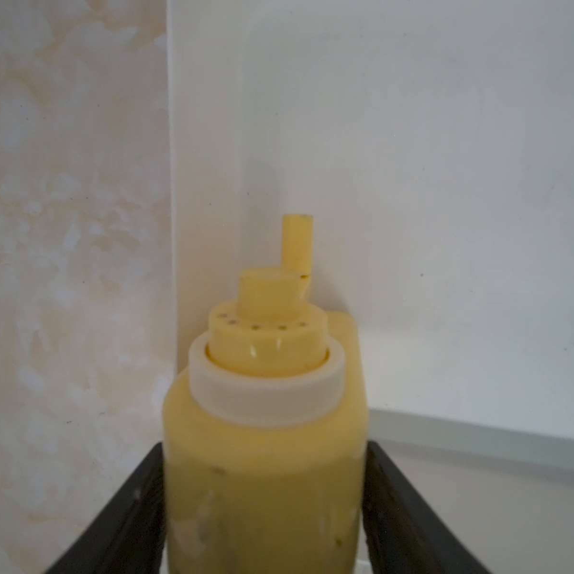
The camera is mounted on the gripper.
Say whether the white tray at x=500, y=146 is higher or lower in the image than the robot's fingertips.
higher
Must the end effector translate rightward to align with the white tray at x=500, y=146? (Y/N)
Y
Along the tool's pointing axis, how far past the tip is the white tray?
5.5 centimetres
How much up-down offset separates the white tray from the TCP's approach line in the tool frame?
up 7.7 centimetres
